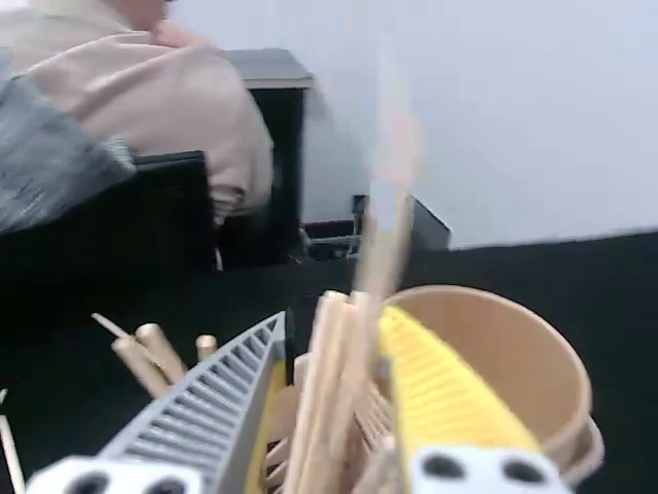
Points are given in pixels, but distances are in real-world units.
### What distance separates the spot at 650,467 from the spot at 448,431?
Estimated: 15.4 in.

### what depth is the spot at 193,435 at
Close to 3.4 in.

### Which has the larger depth value, the spot at 184,398 or the spot at 650,467?
The spot at 650,467, I'd say.

### Need depth of the spot at 453,404 from the camera.
It's about 3.7 in away.

### Find the depth of the spot at 215,463.
Estimated at 3.2 in.

### Please tell me the depth of the spot at 448,431 as seen from the camera.
It's roughly 3.4 in from the lens.

### Distance of the spot at 131,453 from the lens?
Maybe 3.2 in.

